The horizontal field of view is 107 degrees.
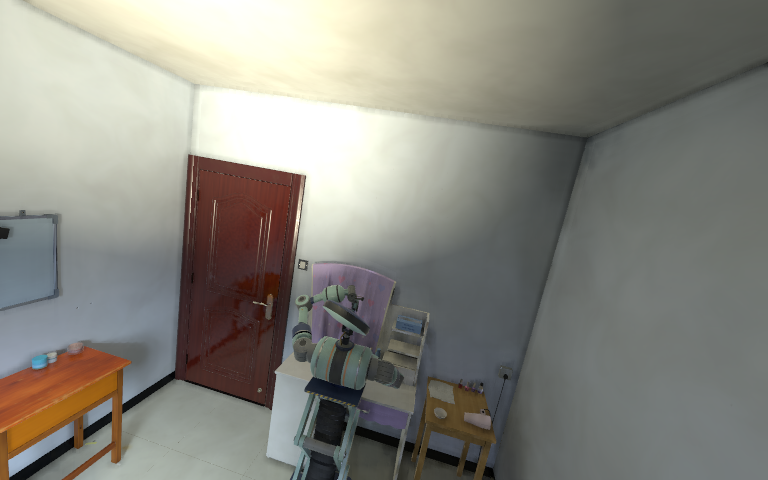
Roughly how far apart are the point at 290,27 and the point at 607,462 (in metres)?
2.191

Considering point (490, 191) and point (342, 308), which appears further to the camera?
point (490, 191)

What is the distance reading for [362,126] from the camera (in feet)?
7.010

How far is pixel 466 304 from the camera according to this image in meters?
2.175

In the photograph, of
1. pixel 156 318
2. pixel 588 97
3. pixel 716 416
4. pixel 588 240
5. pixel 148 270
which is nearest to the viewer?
pixel 716 416

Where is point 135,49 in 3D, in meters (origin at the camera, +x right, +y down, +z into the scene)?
(-1.544, -1.184, 1.766)

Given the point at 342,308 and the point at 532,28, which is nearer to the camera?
the point at 532,28

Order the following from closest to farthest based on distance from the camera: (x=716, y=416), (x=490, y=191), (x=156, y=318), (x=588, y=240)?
(x=716, y=416) < (x=588, y=240) < (x=490, y=191) < (x=156, y=318)

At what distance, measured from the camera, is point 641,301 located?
1150 millimetres

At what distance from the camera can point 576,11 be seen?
79.6 cm

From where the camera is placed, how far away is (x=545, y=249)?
2022mm

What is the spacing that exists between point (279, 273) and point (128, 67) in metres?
1.703

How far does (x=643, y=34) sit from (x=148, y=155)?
9.158 ft

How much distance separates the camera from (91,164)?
1762mm

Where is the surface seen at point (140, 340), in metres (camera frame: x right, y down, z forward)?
(-1.994, 0.823, 2.327)

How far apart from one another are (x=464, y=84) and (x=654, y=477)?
5.577ft

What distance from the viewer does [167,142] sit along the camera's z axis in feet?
7.249

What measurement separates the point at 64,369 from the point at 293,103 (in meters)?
2.242

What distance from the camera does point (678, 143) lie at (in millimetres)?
1129

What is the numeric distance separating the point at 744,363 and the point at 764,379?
0.053 m

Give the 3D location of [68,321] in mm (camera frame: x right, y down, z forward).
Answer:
(-2011, 520, 1812)

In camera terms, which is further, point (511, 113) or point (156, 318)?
point (156, 318)

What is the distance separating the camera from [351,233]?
2.265m
